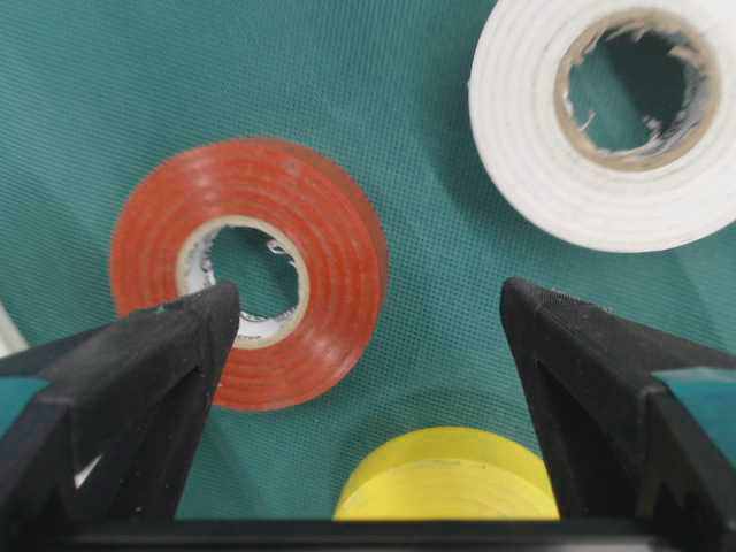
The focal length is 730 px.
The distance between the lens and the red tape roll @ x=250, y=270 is 212 mm.
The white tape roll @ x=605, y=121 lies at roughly 185 mm from the camera.
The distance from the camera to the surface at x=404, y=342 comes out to 210 mm.
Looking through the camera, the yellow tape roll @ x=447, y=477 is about 198 mm away.
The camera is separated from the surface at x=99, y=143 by 210 mm.
